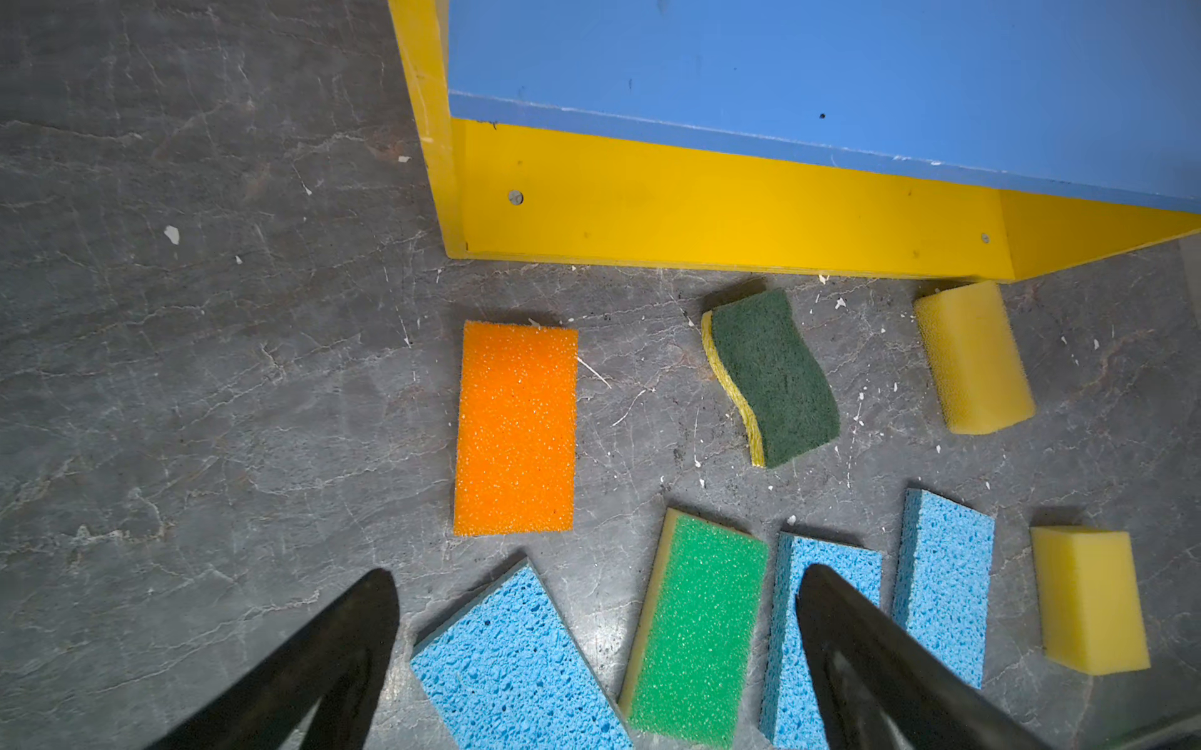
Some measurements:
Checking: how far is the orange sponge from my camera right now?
248 mm

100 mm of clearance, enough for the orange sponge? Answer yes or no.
yes

